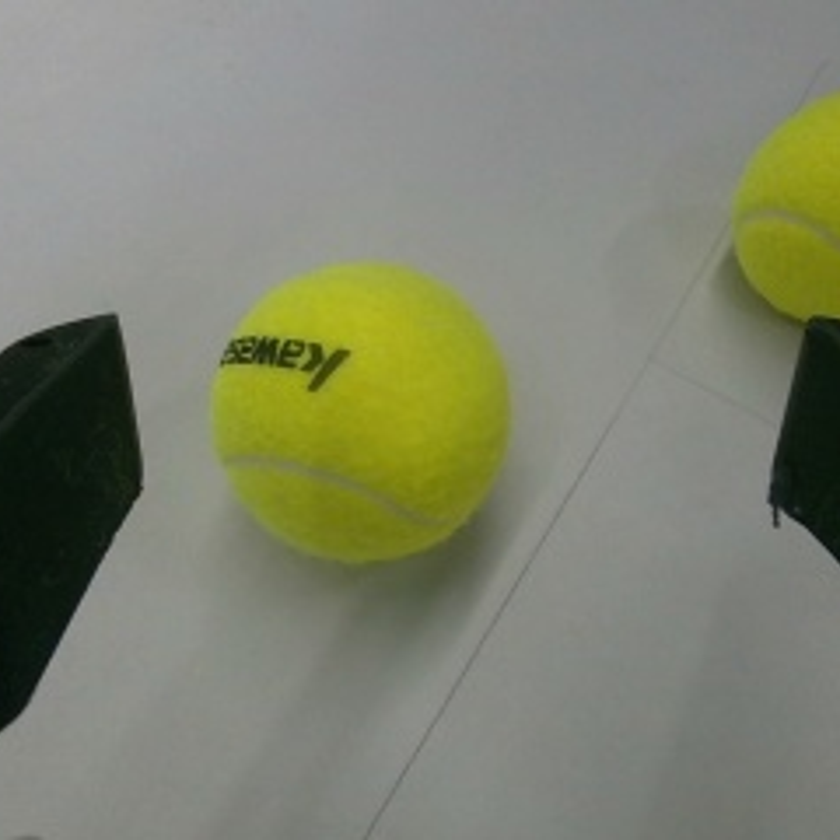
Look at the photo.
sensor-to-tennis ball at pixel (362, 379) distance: 142 millimetres
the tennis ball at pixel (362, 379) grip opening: 59 millimetres
